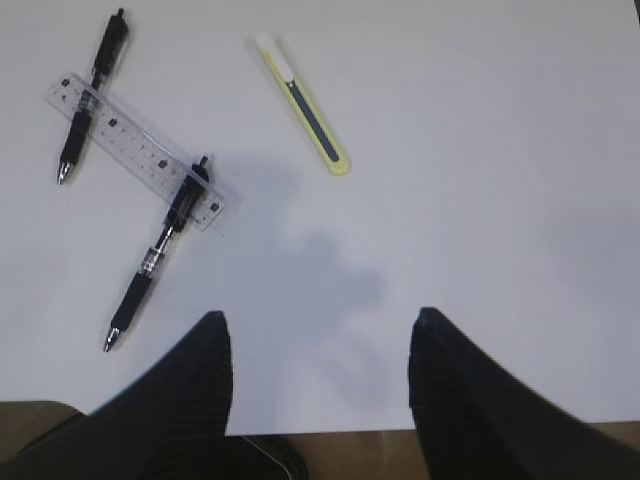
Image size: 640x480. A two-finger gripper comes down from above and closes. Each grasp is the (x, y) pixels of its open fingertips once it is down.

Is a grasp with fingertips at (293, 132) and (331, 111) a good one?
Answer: Yes

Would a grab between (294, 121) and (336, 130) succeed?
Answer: No

